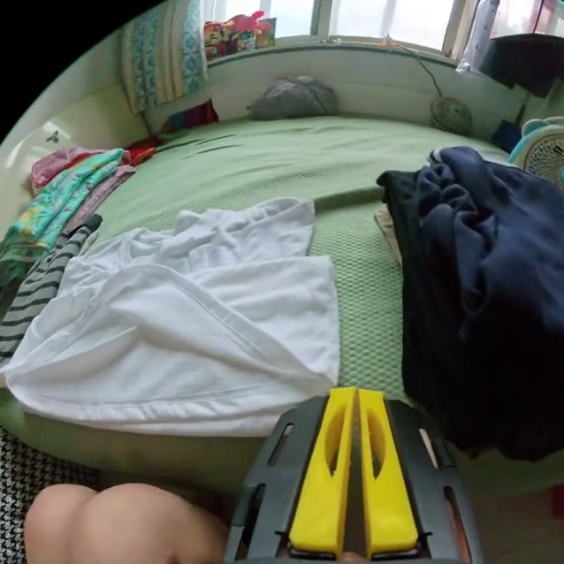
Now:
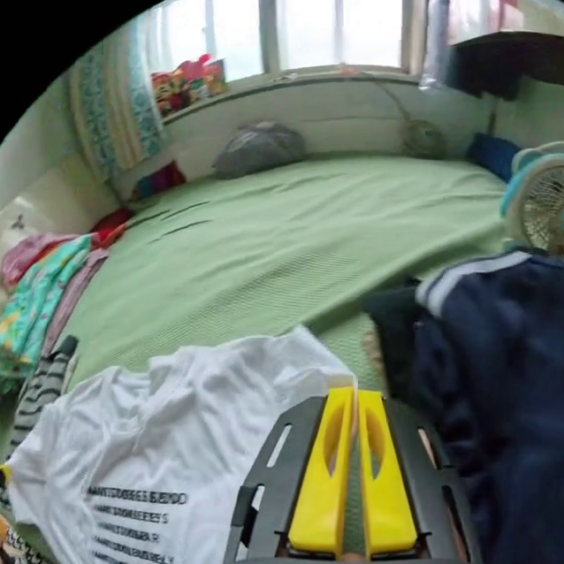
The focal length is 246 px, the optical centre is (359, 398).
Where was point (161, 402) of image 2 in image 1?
[182, 238]
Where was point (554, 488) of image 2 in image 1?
[535, 254]
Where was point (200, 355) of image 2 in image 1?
[226, 213]
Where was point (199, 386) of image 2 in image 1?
[219, 229]
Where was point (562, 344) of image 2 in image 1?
[539, 213]
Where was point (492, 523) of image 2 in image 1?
[480, 235]
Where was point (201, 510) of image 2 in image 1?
[190, 320]
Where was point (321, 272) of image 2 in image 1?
[341, 178]
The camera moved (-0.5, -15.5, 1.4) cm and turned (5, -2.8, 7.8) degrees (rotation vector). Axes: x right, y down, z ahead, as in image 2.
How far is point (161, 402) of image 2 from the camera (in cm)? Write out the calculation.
Same point in image 1: (182, 238)
Lens distortion: too large to triangulate
Estimated depth ≈ 24.5 cm
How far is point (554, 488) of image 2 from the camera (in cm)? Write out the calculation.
Same point in image 1: (535, 254)
Lens distortion: too large to triangulate
Estimated depth ≈ 11.4 cm
